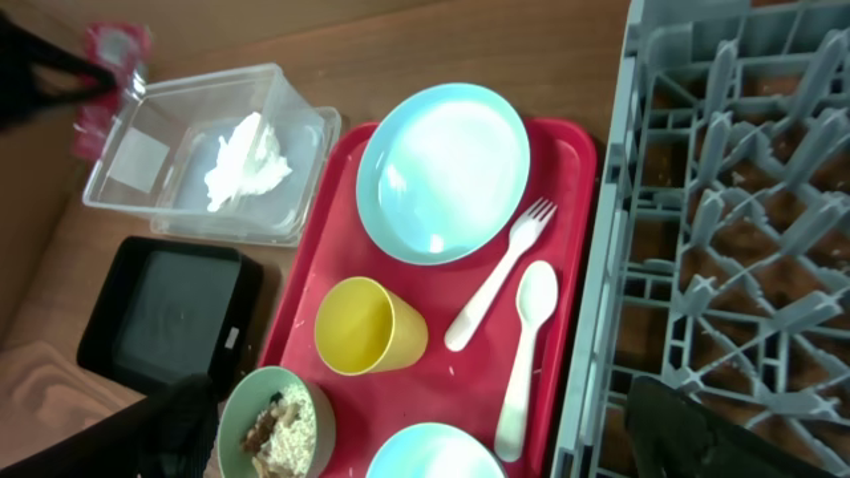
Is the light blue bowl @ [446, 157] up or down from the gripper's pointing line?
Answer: down
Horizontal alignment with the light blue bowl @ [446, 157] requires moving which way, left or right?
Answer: right
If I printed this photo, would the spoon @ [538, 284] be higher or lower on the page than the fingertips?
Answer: higher
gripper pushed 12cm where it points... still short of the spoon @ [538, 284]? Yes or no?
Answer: yes
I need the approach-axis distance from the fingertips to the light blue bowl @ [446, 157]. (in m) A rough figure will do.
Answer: 0.37
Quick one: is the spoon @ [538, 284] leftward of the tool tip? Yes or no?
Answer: no
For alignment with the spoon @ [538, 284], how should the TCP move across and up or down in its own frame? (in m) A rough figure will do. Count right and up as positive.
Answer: (0.10, -0.11)
